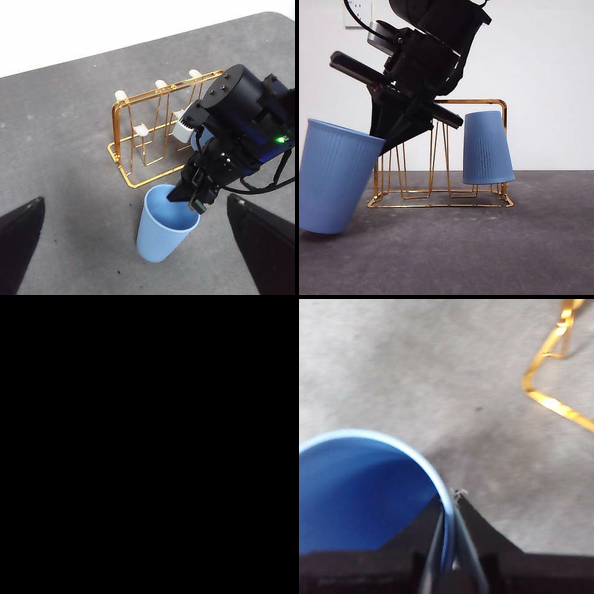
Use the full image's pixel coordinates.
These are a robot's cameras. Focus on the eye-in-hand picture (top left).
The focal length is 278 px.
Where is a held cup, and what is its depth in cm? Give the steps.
Pixel: (164, 230)
Edges: (142, 206), (180, 242)
Apparent size = √((180 - 142)² + (242 - 206)²) = 52 px
True size ≈ 7.2 cm
Distance from the camera = focal length · true size / apparent size = 278 · 7.2 / 52 = 38.5 cm
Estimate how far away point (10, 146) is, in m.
0.624
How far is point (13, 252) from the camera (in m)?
0.103
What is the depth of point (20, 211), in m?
0.111
